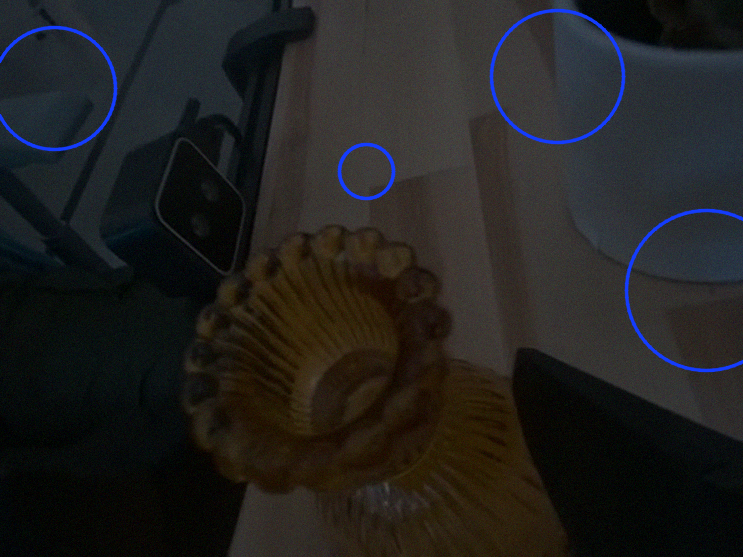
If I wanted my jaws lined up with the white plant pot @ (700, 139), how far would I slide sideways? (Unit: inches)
right by 2.4 inches
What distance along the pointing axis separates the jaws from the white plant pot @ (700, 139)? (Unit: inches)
approx. 0.3 inches
